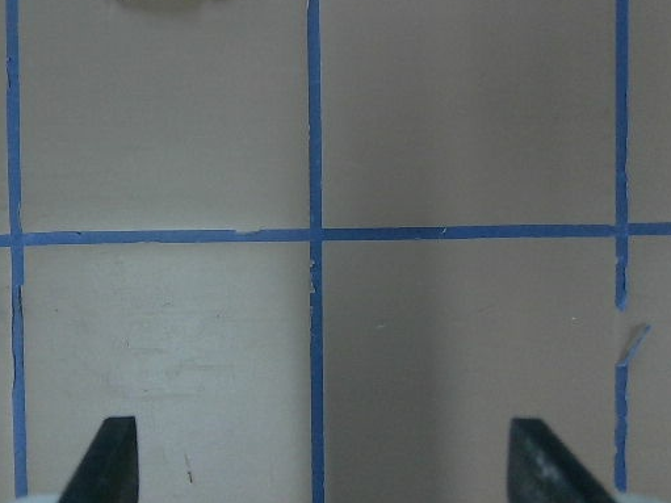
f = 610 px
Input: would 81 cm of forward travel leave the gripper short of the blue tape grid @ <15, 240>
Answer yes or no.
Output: no
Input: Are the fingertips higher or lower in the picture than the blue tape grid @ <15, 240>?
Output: lower
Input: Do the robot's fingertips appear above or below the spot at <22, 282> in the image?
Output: below
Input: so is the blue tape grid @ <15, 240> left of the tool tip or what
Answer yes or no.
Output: yes
